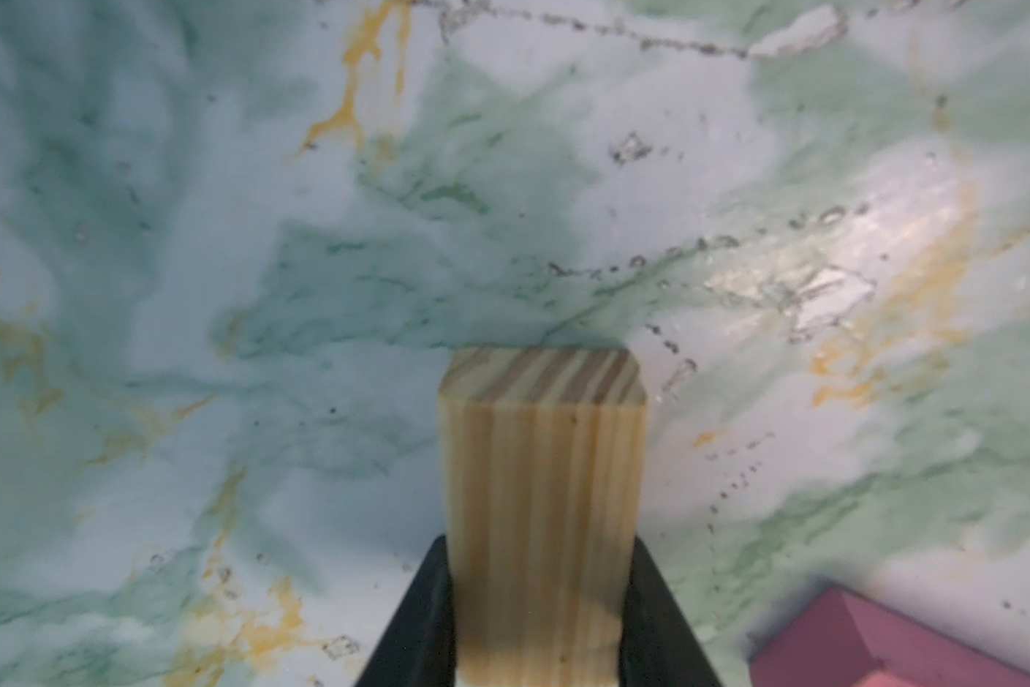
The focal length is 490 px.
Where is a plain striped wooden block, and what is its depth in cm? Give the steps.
Pixel: (541, 414)
Endpoints: (447, 516), (635, 520)
Apparent span = sqrt((635 - 447)^2 + (520 - 516)^2) = 188 px
Actual span ≈ 2.8 cm
Distance from the camera = focal length * actual span / apparent span = 490 * 2.8 / 188 = 7.3 cm
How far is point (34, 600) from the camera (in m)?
0.112
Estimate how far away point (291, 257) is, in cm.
7.6
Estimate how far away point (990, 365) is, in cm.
7.7
